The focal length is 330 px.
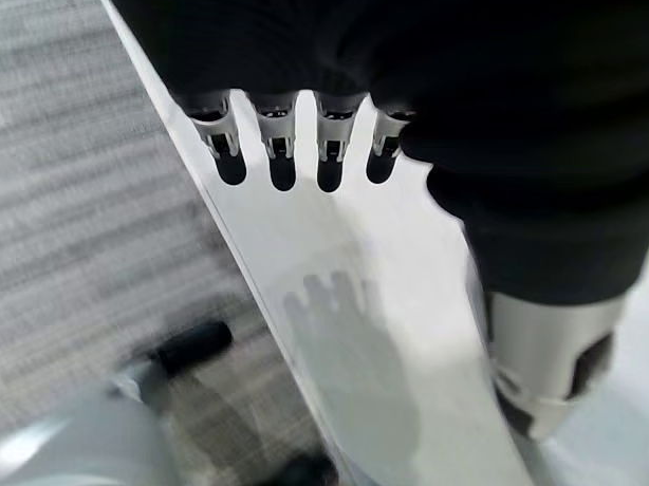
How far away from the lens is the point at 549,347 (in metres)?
0.114

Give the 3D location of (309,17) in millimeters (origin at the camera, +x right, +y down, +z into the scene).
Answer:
(-3, -39, 60)

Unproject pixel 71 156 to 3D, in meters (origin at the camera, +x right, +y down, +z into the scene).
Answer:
(-0.450, -0.152, 0.604)

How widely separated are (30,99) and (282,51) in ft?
2.510

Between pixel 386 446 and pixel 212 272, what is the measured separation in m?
0.480

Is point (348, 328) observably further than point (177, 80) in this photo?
Yes

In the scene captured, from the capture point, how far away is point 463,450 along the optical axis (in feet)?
0.725

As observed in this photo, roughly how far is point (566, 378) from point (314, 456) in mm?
625

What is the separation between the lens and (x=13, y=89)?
1.947ft

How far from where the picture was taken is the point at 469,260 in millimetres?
225

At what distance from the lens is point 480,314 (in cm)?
22.3

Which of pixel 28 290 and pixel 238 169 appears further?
pixel 28 290

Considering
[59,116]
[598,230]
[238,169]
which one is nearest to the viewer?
[598,230]

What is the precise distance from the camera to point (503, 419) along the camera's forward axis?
210 millimetres

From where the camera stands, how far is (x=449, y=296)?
22.3cm

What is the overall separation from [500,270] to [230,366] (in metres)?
0.607

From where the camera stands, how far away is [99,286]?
57.9 cm

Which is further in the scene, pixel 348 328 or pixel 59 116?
pixel 59 116

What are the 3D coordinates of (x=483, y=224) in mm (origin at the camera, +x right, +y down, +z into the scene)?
(37, -4, 77)

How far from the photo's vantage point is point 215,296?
2.034ft

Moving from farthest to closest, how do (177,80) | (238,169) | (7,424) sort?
(7,424) > (238,169) > (177,80)

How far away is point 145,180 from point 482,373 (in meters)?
0.634

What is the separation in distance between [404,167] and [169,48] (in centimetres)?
17.7
